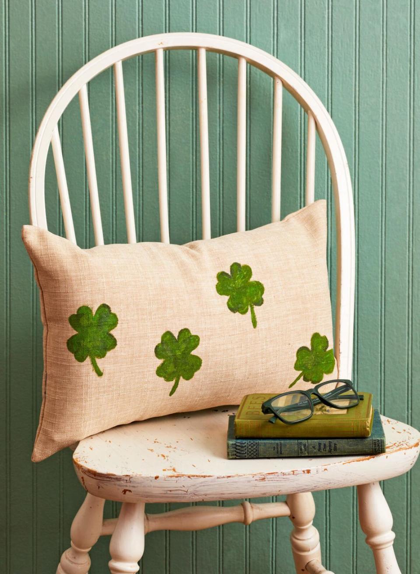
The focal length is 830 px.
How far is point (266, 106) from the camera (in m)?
1.411
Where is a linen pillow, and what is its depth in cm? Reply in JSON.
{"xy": [178, 324], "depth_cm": 108.7}
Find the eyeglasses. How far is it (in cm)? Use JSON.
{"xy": [306, 404], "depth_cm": 101.4}
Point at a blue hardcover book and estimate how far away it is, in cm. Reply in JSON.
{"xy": [305, 444], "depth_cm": 98.4}
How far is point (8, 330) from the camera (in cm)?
139.9
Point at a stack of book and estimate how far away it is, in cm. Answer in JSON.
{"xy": [305, 432], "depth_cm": 98.6}
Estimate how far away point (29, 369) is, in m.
1.408
